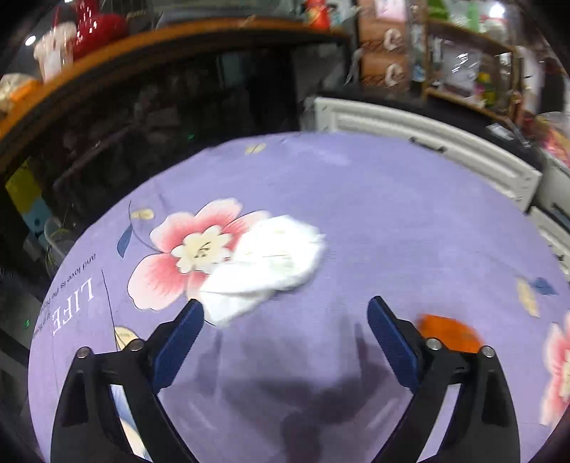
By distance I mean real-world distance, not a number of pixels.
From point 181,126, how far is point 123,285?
1336 millimetres

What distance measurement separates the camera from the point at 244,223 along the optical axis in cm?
20.9

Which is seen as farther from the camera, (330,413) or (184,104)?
(184,104)

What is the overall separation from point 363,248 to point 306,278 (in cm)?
5.5

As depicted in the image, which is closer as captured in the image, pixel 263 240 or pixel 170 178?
pixel 263 240

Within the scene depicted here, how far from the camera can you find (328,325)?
0.132 meters

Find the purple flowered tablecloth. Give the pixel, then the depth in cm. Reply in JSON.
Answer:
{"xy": [392, 214], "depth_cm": 19.4}

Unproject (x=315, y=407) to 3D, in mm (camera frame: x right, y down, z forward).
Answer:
(17, 96, 96)

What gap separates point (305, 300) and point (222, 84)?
156.3 centimetres

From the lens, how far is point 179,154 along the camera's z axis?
3.852 feet

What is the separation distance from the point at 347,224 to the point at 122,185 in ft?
3.989

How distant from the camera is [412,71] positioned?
0.534 m

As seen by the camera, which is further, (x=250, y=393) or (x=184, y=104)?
(x=184, y=104)

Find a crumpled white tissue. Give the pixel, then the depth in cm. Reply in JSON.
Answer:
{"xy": [265, 262], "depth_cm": 15.7}

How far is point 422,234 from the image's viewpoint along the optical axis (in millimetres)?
172

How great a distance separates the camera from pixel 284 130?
3.873 feet

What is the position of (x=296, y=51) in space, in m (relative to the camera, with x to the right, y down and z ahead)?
(0.062, -1.000, 0.847)

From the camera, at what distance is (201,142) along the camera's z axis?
1.169 m

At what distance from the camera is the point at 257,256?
0.526 ft

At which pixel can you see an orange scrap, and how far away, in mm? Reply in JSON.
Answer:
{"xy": [451, 331], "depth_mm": 103}
